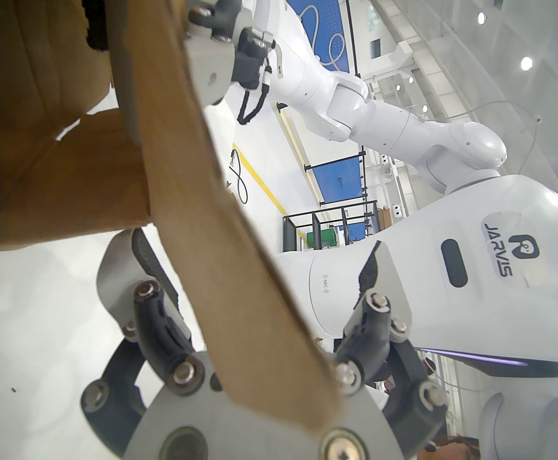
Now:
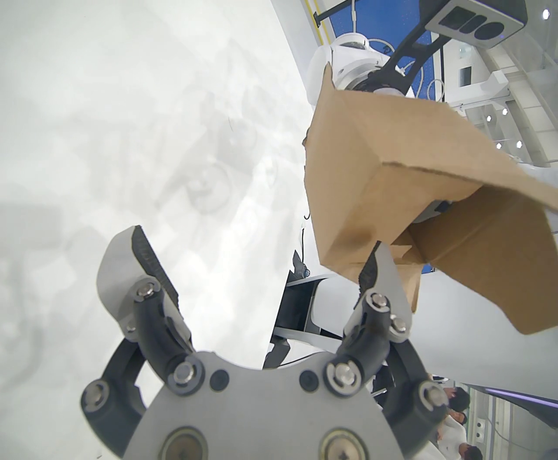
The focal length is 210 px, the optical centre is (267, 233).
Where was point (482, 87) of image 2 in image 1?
[390, 58]
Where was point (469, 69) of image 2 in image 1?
[378, 41]
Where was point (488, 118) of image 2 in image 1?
[397, 87]
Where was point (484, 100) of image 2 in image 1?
[393, 70]
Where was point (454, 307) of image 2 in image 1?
hidden
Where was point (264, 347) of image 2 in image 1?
hidden
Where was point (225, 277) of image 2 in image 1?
hidden
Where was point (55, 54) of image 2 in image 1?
out of view
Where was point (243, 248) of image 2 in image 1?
hidden
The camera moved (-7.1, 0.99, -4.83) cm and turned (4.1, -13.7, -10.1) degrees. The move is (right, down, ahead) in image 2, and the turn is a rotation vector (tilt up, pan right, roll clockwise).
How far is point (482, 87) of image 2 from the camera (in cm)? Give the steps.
In image 1: (390, 58)
Lens distortion: too large to triangulate
Estimated depth ≈ 365.9 cm
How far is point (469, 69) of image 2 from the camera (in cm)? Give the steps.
In image 1: (378, 41)
Lens distortion: too large to triangulate
Estimated depth ≈ 371.6 cm
